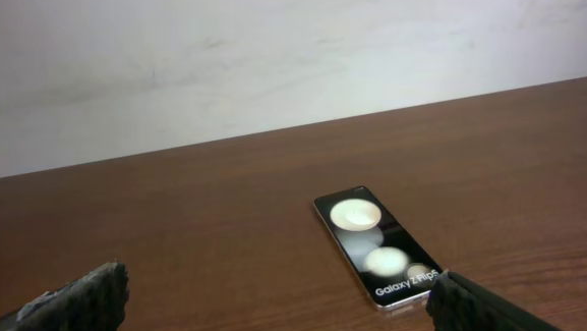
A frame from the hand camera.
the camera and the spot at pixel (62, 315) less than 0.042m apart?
no

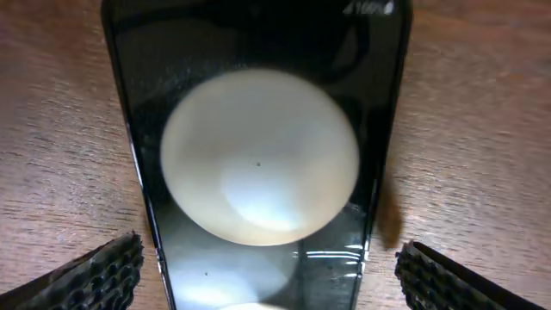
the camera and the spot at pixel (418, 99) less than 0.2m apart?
yes

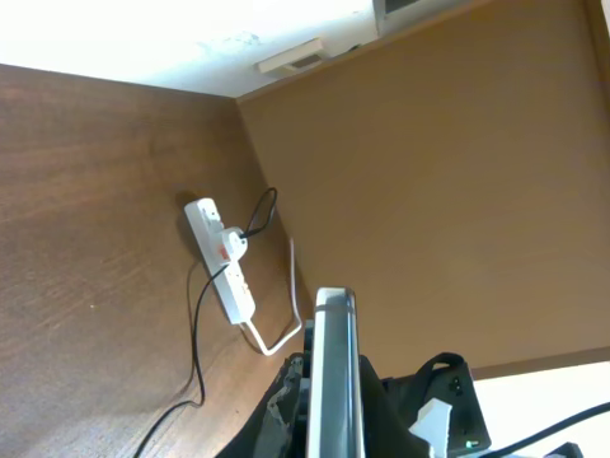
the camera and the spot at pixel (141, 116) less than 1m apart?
yes

